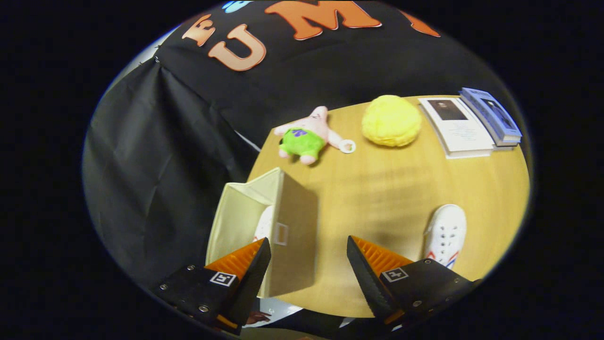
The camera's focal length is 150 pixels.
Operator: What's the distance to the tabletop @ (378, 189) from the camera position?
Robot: 37.4cm
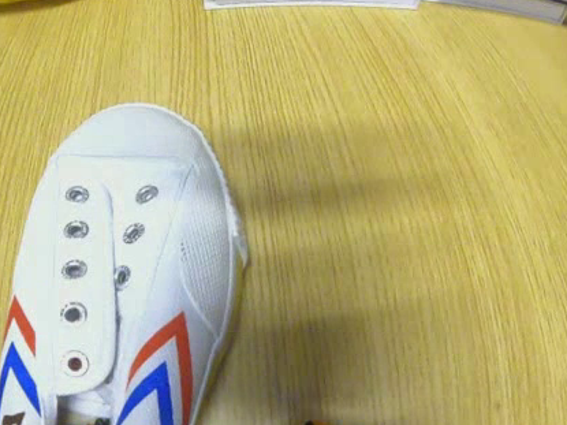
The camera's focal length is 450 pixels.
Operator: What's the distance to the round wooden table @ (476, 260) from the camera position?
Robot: 22.4cm
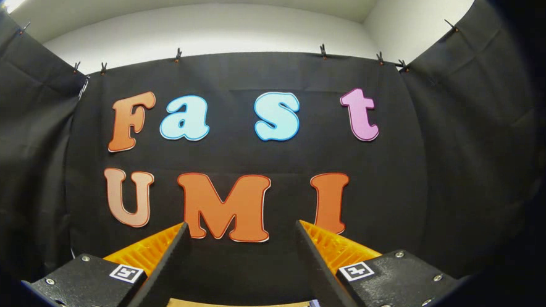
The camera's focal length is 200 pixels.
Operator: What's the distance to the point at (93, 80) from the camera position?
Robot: 88.7cm
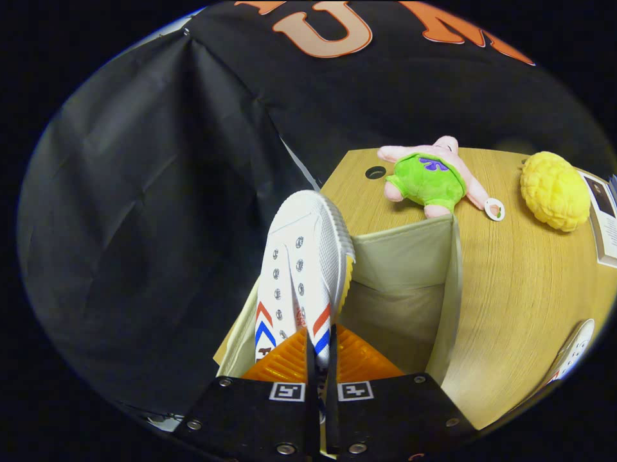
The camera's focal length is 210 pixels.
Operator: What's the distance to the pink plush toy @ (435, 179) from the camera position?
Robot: 31.0cm
